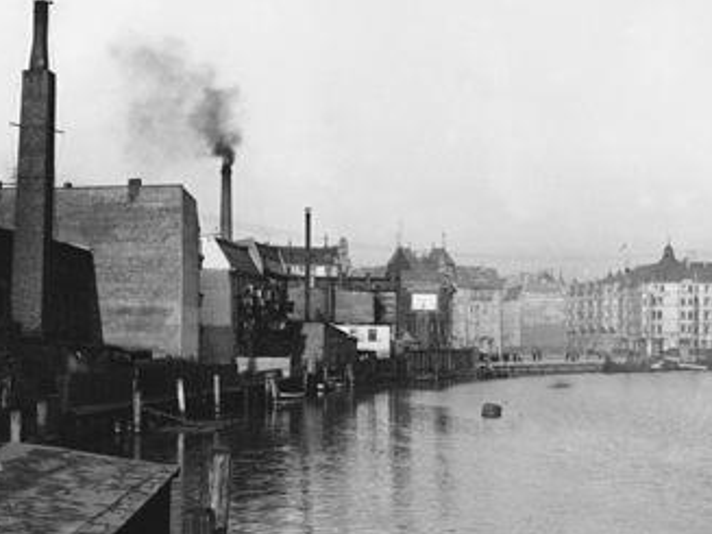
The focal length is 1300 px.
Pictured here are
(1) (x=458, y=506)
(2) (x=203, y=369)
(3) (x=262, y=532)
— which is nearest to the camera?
(3) (x=262, y=532)

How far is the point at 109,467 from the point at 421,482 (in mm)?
26827

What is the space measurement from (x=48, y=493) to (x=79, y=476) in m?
2.13

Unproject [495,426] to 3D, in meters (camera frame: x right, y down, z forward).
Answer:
(8.40, 9.65, 79.76)

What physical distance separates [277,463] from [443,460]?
808 centimetres

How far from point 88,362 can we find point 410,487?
30.2m

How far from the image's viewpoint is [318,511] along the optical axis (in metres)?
37.5

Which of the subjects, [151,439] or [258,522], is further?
[151,439]

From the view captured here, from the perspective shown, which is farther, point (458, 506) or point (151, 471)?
point (458, 506)

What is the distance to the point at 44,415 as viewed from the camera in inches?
1777

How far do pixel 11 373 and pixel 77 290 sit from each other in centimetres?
2764

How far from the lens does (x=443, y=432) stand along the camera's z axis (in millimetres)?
72540

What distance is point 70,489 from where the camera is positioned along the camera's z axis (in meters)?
17.1

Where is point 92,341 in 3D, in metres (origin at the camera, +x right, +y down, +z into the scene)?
(-16.16, 4.55, 78.68)

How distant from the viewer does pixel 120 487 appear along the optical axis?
1786 cm

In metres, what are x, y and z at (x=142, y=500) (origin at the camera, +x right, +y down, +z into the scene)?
(-2.79, 3.05, 16.79)

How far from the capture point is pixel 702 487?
4655 centimetres

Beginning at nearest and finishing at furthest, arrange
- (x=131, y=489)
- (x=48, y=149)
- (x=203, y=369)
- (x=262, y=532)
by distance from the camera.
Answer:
(x=131, y=489)
(x=262, y=532)
(x=48, y=149)
(x=203, y=369)

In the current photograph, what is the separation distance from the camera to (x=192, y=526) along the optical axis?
53.0 ft

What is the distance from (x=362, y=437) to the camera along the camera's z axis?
66500mm

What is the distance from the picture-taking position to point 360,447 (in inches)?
2355

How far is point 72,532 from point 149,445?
136 ft

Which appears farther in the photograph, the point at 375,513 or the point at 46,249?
the point at 46,249
